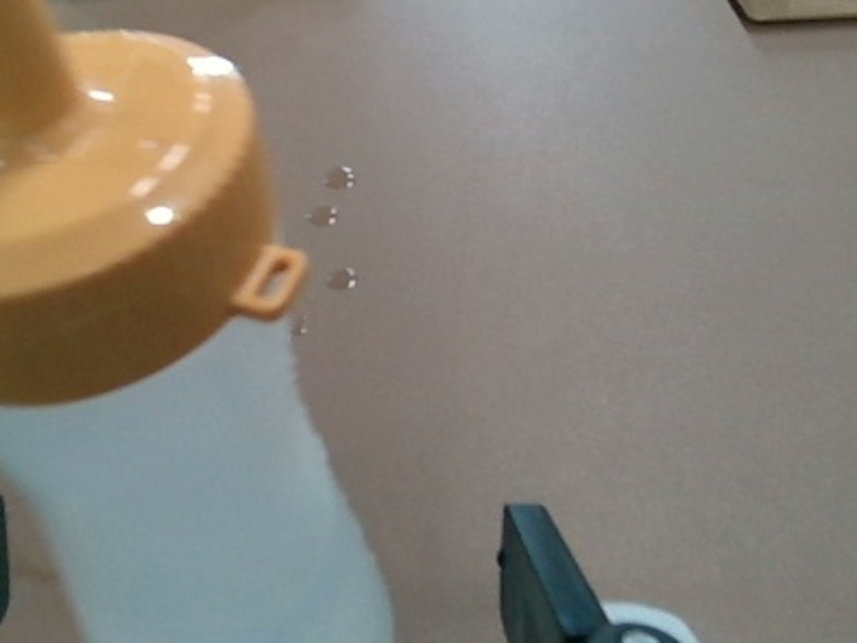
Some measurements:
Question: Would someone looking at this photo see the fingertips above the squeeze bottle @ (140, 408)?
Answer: no

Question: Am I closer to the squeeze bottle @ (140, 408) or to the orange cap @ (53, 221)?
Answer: squeeze bottle

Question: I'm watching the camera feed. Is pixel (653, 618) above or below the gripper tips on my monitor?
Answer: below

